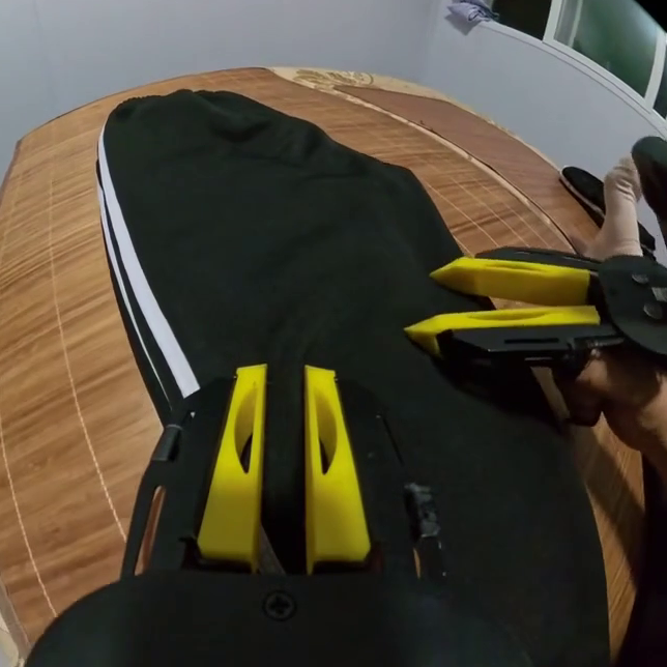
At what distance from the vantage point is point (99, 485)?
5.12 inches

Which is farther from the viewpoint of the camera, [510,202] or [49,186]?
[510,202]

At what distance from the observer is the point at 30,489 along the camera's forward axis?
10.8 cm

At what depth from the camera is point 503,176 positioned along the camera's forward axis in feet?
1.930

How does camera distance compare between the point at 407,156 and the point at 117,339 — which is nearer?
the point at 117,339

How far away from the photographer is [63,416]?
0.145m

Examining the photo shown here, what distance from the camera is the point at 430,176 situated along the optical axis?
45.7 cm

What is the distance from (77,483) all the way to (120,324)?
0.131 metres

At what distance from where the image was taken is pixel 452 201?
0.421 m

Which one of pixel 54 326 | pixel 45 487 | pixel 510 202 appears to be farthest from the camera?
pixel 510 202

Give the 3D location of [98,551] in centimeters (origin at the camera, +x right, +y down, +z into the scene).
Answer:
(-14.2, 13.3, 10.6)

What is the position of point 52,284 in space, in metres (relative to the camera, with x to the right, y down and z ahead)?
(-0.277, -0.064, 0.204)

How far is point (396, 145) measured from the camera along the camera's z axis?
1.706ft

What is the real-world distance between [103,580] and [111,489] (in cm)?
6.3

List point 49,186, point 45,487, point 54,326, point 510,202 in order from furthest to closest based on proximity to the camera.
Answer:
1. point 510,202
2. point 49,186
3. point 54,326
4. point 45,487

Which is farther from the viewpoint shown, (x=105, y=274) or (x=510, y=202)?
(x=510, y=202)

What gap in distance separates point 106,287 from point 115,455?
160 mm

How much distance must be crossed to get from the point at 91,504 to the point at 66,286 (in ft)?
0.694

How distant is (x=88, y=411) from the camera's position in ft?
0.504

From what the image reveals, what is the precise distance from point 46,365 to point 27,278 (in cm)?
13.8

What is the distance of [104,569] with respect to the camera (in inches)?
3.97

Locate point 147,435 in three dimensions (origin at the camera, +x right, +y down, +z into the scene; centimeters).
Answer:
(-12.2, 6.5, 15.8)

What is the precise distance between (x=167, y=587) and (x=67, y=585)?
0.176 metres
